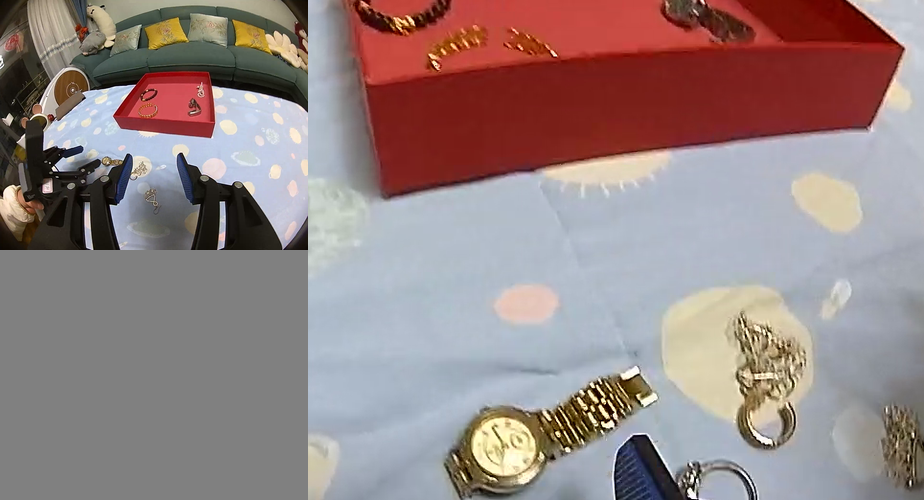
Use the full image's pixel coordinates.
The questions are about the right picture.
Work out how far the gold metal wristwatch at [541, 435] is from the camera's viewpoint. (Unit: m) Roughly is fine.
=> 0.15 m
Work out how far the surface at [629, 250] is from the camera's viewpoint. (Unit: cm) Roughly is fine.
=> 20 cm
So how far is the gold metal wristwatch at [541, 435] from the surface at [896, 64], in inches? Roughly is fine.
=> 9 in
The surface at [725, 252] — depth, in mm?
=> 211 mm
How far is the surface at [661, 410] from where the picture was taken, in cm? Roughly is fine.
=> 17 cm
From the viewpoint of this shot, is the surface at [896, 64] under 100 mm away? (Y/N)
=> N
